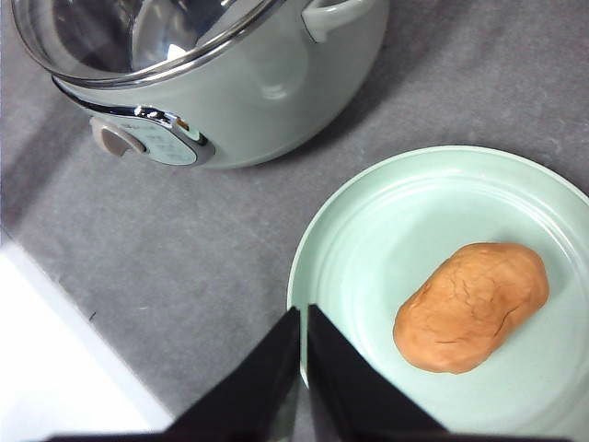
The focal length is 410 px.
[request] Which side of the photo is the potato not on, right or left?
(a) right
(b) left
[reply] (b) left
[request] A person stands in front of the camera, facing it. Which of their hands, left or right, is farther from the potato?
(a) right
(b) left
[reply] (a) right
